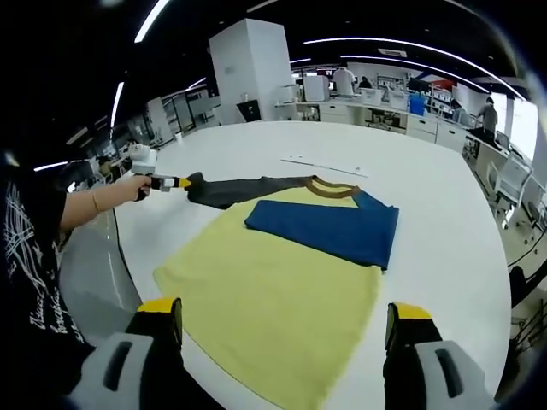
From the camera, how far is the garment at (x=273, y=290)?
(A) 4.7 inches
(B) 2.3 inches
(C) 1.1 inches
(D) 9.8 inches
(D) 9.8 inches
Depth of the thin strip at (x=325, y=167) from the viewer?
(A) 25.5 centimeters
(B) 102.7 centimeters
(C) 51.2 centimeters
(C) 51.2 centimeters
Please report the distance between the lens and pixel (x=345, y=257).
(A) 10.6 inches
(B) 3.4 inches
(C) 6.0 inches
(A) 10.6 inches
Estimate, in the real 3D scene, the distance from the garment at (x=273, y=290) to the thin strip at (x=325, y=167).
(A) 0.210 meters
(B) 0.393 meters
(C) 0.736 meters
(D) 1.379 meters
(B) 0.393 meters
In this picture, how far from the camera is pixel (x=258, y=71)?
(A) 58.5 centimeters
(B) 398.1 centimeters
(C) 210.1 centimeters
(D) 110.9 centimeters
(C) 210.1 centimeters
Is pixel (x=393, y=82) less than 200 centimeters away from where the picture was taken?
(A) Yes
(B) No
(B) No
